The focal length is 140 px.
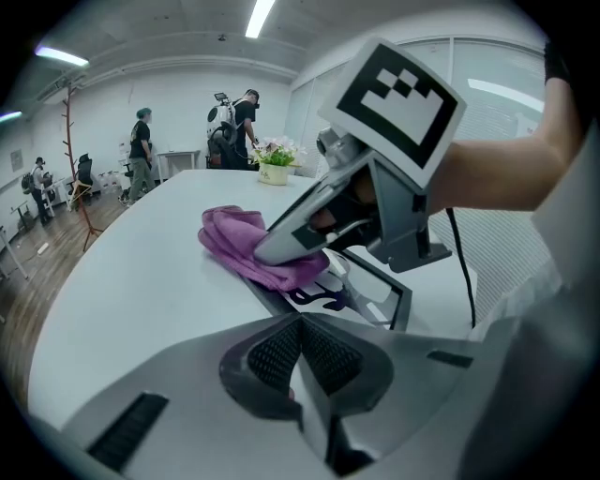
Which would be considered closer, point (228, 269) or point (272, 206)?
point (228, 269)

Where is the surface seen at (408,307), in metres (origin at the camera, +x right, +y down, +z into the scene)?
(0.134, 0.083, 0.141)

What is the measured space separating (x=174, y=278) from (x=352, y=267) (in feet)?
0.735

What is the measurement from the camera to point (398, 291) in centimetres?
16.6

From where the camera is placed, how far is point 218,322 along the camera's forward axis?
0.105 meters

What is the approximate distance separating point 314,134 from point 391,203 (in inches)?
97.85

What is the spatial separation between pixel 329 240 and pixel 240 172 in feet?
2.550

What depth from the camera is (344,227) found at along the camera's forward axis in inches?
4.44

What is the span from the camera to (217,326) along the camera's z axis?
0.101 metres

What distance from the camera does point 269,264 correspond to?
14.1 centimetres

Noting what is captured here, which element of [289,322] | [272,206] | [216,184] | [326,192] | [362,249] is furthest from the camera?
[216,184]

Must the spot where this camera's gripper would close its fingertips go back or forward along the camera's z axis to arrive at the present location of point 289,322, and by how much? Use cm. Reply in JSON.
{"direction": "back", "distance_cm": 4.0}

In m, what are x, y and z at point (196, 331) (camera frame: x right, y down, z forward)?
(-0.088, 0.076, 0.092)

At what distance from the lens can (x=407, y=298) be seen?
0.154 metres

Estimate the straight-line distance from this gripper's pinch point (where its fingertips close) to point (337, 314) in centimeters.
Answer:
3.8

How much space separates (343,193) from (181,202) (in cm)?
37.9

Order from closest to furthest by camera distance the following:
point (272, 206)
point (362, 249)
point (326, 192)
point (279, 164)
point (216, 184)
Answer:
1. point (326, 192)
2. point (362, 249)
3. point (272, 206)
4. point (216, 184)
5. point (279, 164)

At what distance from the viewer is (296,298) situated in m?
0.139

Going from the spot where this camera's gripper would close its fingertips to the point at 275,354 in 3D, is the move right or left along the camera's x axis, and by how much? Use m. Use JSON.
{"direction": "left", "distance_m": 0.019}

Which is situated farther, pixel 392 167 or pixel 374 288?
pixel 374 288

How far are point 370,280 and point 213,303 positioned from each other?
189mm

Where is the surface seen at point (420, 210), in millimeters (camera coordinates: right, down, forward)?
(92, -24, 88)

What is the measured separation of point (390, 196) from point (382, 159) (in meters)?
0.026

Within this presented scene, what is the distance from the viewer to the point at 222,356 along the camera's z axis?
3.6 cm

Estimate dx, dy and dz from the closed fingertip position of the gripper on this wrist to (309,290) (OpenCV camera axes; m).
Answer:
(0.002, -0.001, 0.038)

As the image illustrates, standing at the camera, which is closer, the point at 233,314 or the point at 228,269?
the point at 233,314

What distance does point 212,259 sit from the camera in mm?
165
